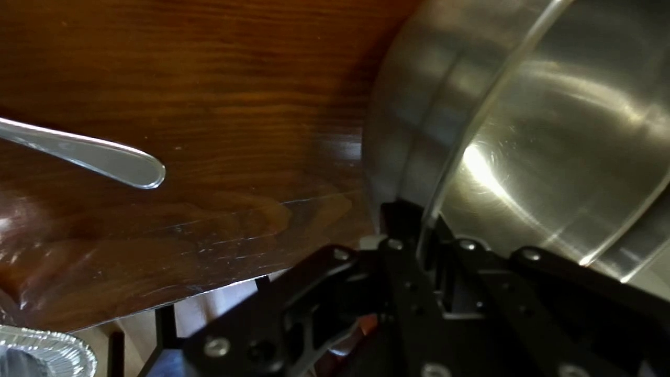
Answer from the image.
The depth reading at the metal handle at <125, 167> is 23.0 centimetres.
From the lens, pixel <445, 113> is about 13.5 centimetres away.
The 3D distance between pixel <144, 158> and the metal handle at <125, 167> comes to 1.2 centimetres.
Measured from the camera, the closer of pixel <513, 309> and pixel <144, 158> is pixel <513, 309>.
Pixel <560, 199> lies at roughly 26.4 centimetres from the camera.
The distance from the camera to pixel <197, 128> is 23.7 centimetres.
